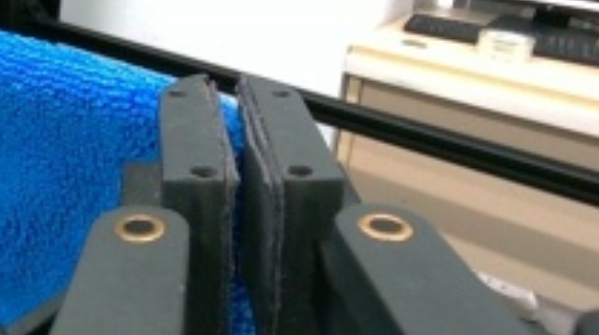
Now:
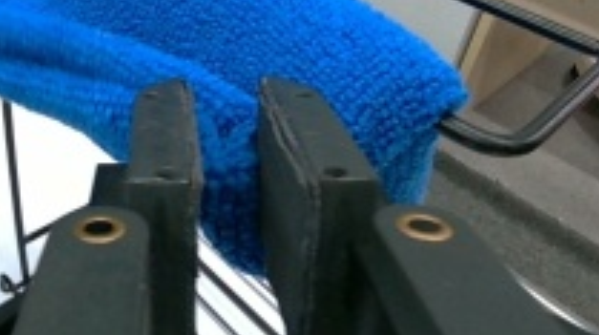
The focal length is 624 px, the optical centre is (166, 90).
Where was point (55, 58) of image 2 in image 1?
moved
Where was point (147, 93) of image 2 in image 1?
moved
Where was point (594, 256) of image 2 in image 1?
out of view
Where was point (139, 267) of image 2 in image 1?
on the gripper
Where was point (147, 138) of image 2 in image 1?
on the gripper
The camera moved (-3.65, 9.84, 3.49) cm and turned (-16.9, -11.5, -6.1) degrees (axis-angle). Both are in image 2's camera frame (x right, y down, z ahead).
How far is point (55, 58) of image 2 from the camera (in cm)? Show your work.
Match in image 1: it moved, so can't triangulate
Depth ≈ 15.4 cm
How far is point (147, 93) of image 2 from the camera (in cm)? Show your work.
Match in image 1: it moved, so can't triangulate
Depth ≈ 11.2 cm
